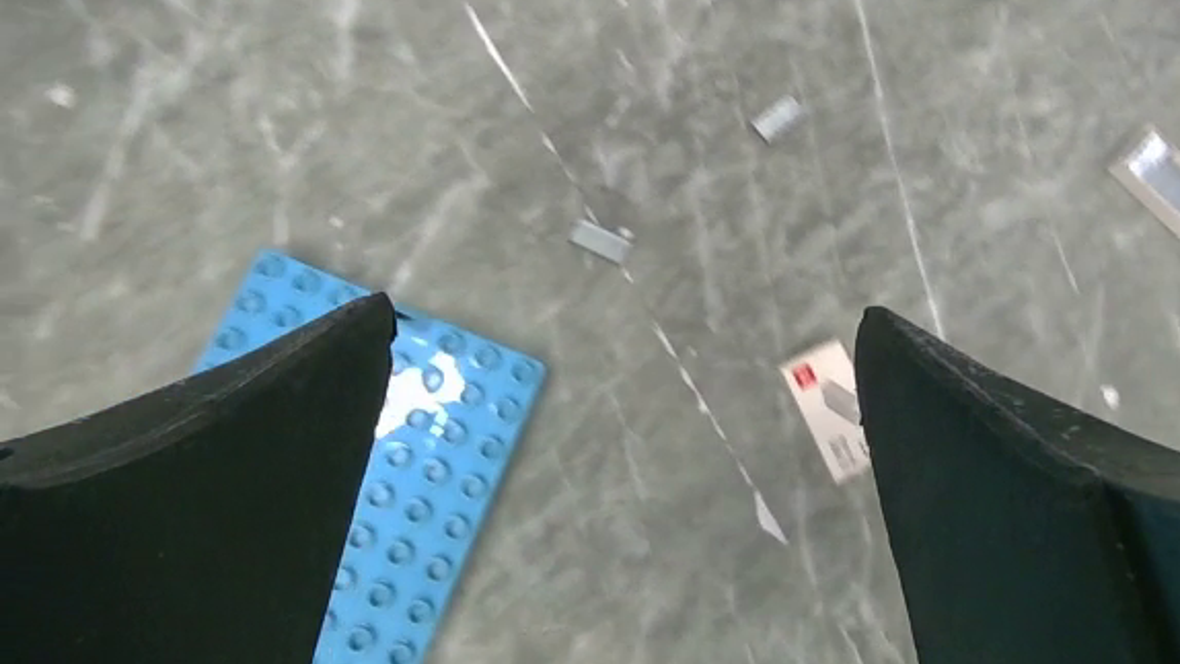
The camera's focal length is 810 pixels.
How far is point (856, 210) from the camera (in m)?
0.39
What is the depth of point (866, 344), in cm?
14.1
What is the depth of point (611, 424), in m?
0.35
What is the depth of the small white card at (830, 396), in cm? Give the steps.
Physical size: about 5.5 cm
Edge pixels: (808, 352), (867, 470)
Apparent size = sqrt((867 - 808)^2 + (470 - 352)^2) = 132 px
Distance = focal length * physical size / apparent size = 810 * 5.5 / 132 = 33.8 cm
